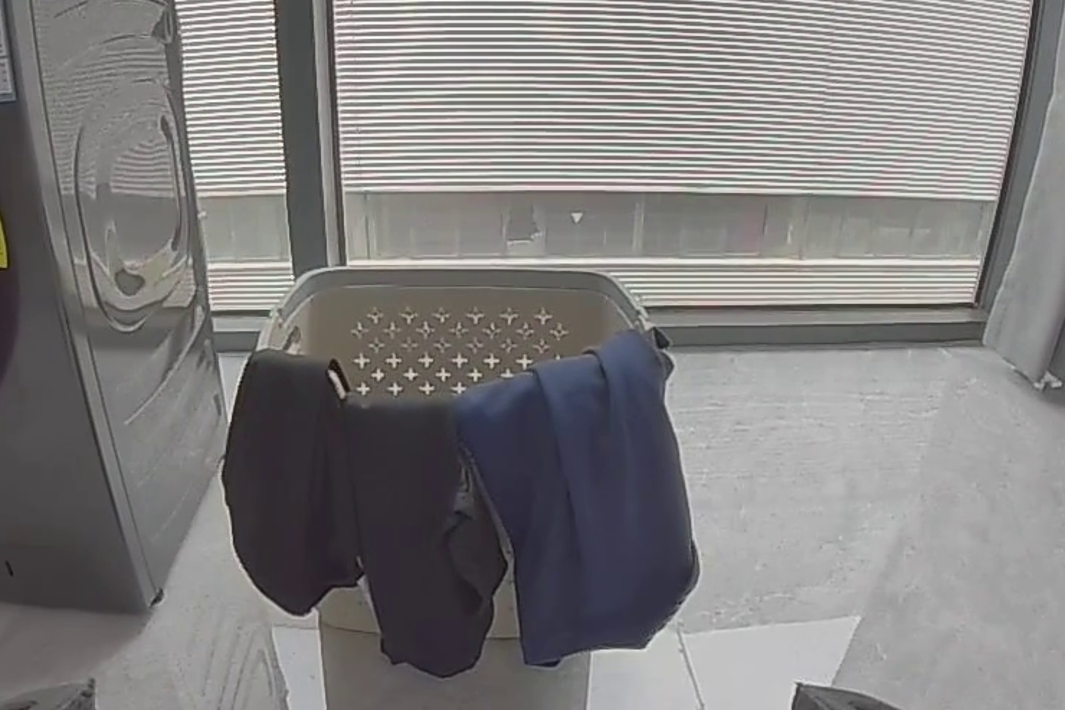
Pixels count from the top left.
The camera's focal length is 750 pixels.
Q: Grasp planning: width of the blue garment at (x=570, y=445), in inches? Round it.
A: 7
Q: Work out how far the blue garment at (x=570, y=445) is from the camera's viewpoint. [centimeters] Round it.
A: 62
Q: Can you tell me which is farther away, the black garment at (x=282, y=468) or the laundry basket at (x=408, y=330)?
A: laundry basket
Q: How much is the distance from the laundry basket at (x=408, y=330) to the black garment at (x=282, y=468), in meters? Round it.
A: 0.30
